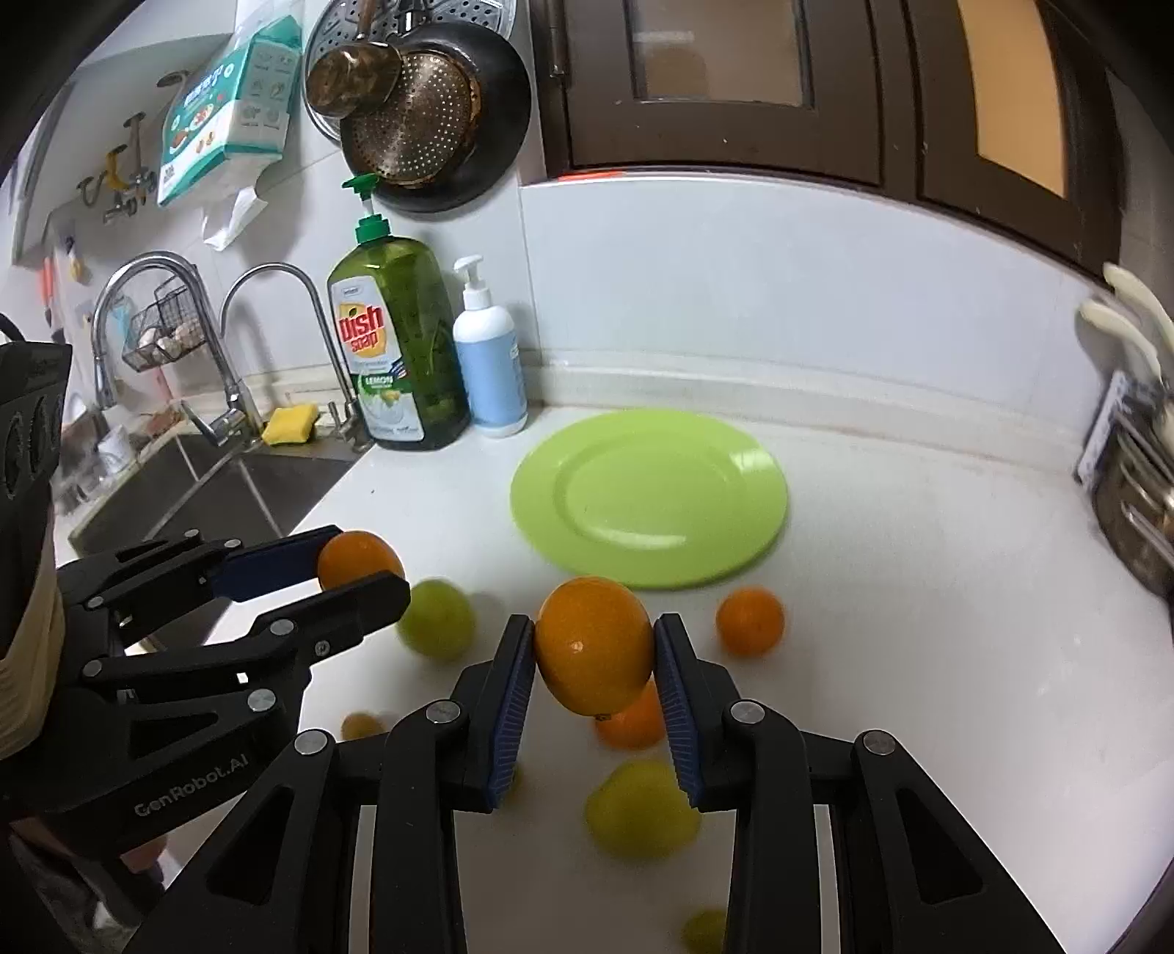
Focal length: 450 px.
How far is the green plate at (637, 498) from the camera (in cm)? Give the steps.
Actual size ≈ 21.6 cm
Edges: (511, 499), (786, 499)
Size in pixels = 786 − 511 = 275 px
Depth = focal length × actual size / size in pixels = 450 × 21.6 / 275 = 35.3 cm
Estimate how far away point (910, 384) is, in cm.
38.5
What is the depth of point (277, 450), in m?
0.545
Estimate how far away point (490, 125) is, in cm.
29.6
